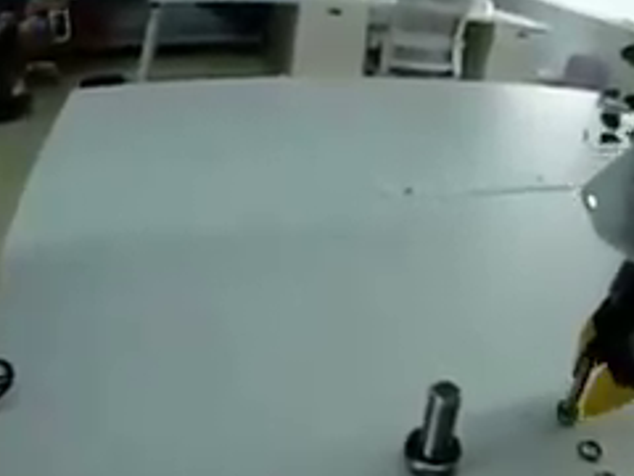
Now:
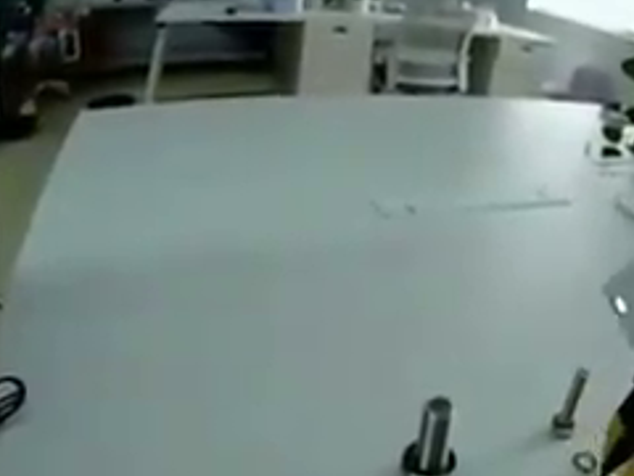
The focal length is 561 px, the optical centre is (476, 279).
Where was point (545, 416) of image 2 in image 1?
[550, 402]
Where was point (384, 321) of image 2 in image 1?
[382, 304]
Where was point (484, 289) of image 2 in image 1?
[484, 273]
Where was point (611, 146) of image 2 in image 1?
[609, 133]
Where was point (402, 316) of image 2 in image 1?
[401, 299]
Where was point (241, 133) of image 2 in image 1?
[236, 113]
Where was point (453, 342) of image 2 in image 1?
[452, 327]
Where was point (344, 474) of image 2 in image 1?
[344, 460]
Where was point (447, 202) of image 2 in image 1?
[445, 185]
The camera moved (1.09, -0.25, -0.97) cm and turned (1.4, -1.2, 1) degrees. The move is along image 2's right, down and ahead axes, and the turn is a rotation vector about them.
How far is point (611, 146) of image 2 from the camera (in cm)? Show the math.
Match in image 1: (609, 133)
Lens distortion: small
Corrected for the turn = (609, 133) rotated by (-1.4, 1.2, -1) degrees = (618, 144)
Shift in x = 618 − 611 = 7 px, too small to triangulate
Depth by eye ≈ 105.8 cm
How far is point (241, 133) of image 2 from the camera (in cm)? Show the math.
Match in image 1: (236, 113)
Lens distortion: too large to triangulate
Depth by eye ≈ 86.8 cm
